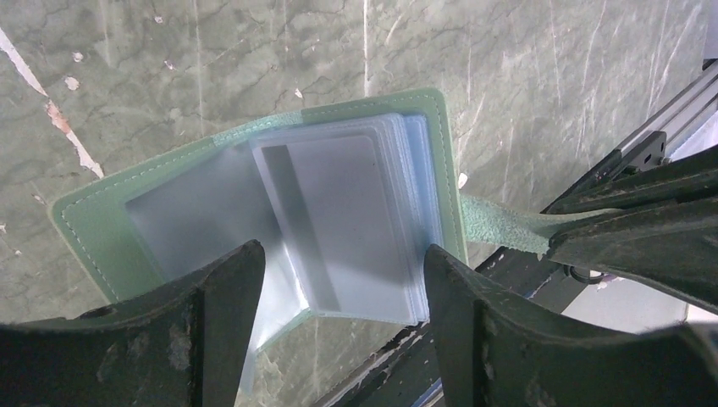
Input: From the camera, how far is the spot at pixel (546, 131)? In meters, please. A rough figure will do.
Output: 0.28 m.
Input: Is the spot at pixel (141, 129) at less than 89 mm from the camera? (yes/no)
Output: No.
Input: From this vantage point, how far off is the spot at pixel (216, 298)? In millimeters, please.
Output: 99 mm.
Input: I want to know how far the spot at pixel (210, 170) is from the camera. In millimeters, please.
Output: 140 mm.
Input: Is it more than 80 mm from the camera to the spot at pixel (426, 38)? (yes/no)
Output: Yes.
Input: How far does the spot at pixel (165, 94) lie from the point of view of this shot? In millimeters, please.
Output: 135 mm.
